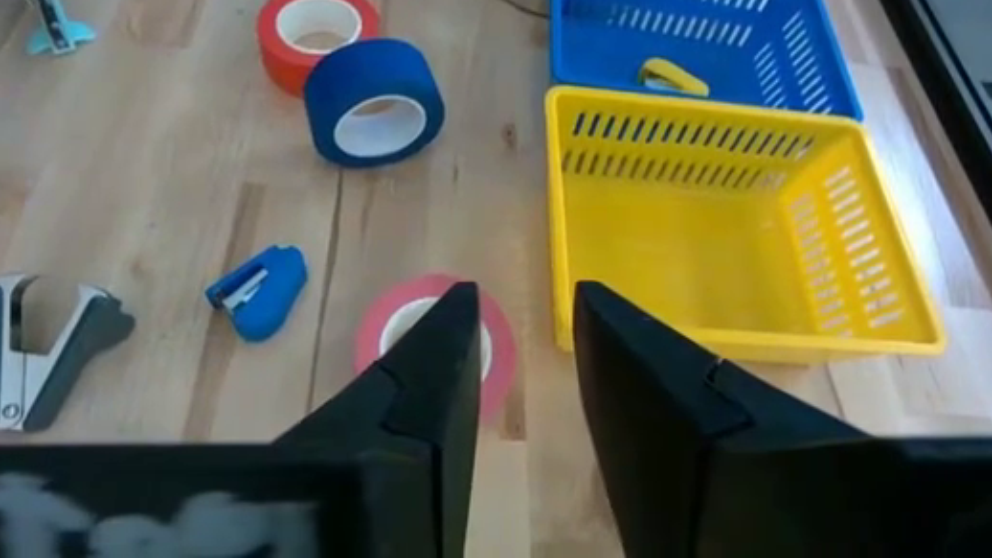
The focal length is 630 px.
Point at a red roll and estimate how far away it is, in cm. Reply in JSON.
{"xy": [320, 8], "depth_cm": 32.9}
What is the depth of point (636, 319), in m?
0.092
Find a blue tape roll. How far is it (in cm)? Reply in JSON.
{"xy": [372, 75], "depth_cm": 26.1}
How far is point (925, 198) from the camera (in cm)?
35.4
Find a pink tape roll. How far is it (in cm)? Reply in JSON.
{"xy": [397, 309], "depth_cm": 24.5}
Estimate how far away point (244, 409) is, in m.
0.239
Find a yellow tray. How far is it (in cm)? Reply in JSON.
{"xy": [721, 209], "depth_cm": 32.3}
